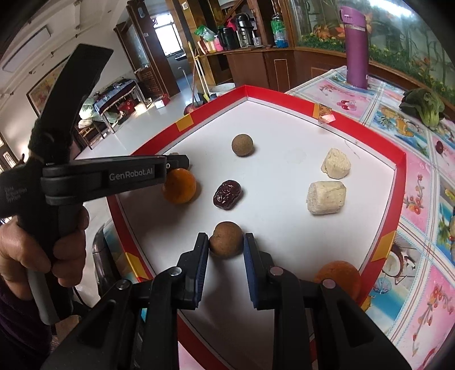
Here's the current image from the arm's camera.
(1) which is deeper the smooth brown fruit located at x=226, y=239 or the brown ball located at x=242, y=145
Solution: the brown ball
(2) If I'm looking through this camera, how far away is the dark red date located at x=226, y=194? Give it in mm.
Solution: 141 mm
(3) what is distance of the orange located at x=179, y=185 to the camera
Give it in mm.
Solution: 147 mm
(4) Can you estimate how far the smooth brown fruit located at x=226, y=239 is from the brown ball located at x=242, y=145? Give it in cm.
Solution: 9.9 cm
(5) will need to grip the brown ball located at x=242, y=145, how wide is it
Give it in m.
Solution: 0.023 m
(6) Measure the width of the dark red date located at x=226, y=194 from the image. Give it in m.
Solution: 0.026 m
